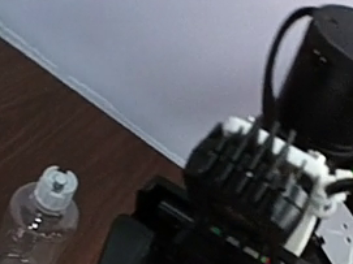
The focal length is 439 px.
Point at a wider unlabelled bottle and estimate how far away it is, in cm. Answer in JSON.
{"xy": [31, 237], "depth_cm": 38.7}
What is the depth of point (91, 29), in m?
0.810
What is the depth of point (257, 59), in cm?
68.4
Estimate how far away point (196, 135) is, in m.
0.793
